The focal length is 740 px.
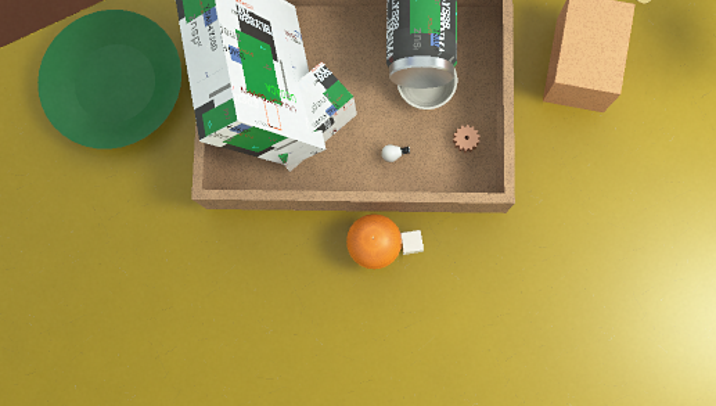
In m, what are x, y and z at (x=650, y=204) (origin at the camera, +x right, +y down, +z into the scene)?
(0.386, 0.002, 0.974)

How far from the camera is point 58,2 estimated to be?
64.05 inches

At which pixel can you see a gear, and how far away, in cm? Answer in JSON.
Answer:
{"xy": [466, 135], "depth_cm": 98.4}

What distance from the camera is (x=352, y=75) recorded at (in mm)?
1022

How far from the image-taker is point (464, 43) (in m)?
1.022

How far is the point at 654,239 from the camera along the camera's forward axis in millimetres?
966

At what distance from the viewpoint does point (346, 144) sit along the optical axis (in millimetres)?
1006

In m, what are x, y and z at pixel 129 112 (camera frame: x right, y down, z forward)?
(-0.313, -0.124, 1.028)

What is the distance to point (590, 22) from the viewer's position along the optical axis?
93.9 centimetres

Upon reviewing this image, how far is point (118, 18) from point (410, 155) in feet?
1.461

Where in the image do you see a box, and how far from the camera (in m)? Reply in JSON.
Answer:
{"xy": [589, 53], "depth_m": 0.932}

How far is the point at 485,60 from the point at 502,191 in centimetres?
19.9

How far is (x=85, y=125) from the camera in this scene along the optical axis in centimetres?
102.2

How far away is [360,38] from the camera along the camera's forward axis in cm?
103.1

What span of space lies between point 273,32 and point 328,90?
99mm
